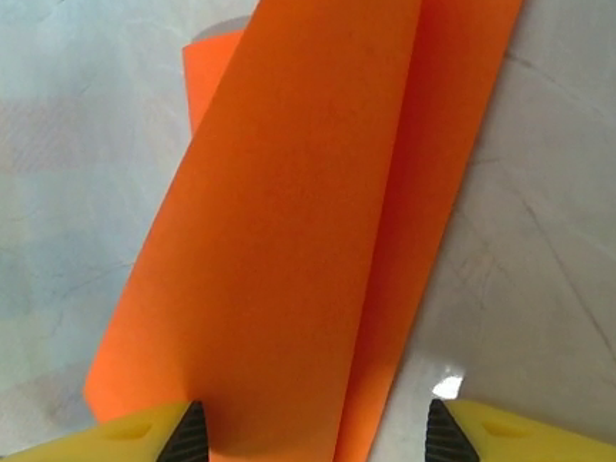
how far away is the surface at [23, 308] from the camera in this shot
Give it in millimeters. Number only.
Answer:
244
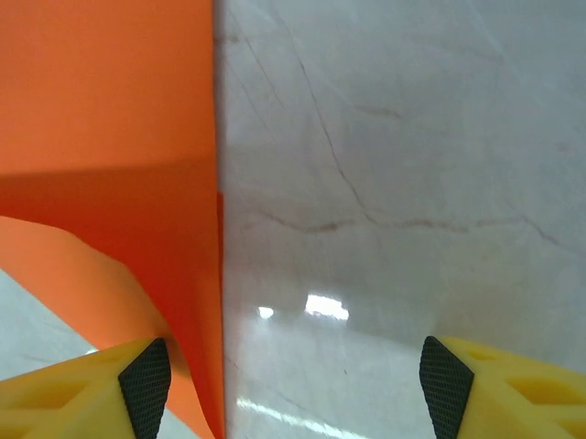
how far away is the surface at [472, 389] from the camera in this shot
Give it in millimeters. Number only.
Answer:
69
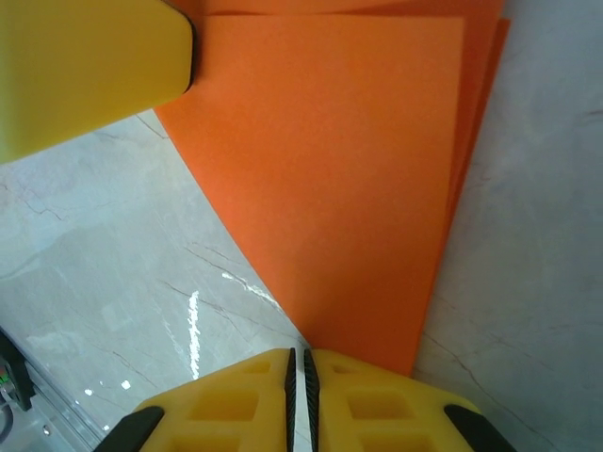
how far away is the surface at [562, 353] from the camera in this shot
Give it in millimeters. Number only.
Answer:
58
